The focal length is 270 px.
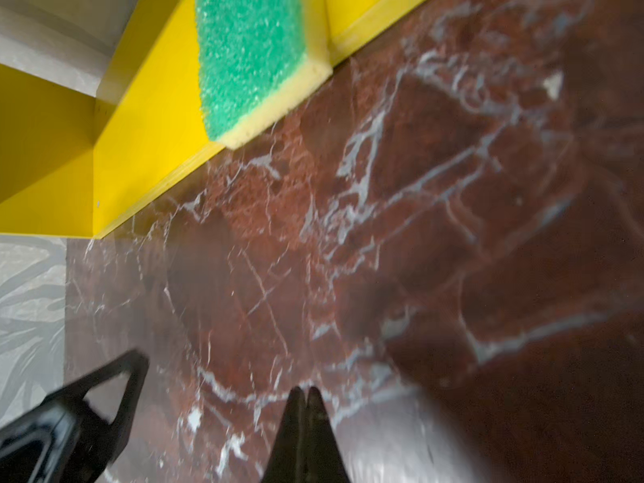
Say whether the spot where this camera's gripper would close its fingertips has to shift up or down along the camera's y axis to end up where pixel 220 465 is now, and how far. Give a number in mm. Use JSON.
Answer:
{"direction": "down", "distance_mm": 85}

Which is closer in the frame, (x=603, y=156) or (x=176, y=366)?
(x=603, y=156)

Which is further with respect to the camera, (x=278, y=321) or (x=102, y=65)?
(x=102, y=65)

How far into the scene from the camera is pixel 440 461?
9.3 cm

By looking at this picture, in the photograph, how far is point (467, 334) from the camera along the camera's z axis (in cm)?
9.2

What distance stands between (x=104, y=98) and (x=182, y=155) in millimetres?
264

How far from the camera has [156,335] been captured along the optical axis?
9.42 inches

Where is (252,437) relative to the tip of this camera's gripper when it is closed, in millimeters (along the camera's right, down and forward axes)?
(-33, 54, 58)

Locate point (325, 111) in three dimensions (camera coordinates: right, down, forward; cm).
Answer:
(0.1, -5.8, 13.1)

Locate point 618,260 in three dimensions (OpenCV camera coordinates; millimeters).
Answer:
(74, 4, 74)

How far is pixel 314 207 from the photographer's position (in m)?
0.133

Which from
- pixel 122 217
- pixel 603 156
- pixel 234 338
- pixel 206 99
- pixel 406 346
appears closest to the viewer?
pixel 603 156

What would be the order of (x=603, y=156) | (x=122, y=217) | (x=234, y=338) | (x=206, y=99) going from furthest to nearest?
1. (x=122, y=217)
2. (x=234, y=338)
3. (x=206, y=99)
4. (x=603, y=156)

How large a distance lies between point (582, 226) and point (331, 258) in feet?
0.269

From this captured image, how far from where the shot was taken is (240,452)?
0.521ft

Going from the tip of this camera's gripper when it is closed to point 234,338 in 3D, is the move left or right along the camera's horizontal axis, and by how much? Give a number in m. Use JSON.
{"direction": "left", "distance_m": 0.049}

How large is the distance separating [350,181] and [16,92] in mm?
462

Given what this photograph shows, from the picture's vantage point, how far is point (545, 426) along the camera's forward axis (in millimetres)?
79

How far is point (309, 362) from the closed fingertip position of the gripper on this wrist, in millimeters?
36

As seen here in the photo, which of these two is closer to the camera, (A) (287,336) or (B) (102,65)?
(A) (287,336)

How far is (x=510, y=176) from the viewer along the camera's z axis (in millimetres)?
87

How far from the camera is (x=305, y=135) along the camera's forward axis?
0.456 ft

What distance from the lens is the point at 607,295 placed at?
0.074m

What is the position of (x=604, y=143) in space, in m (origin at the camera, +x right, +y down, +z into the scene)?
(0.073, -0.024, 0.076)

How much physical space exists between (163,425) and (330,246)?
0.224 metres

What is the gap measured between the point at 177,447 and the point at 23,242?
0.634 metres

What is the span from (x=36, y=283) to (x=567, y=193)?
2.714ft
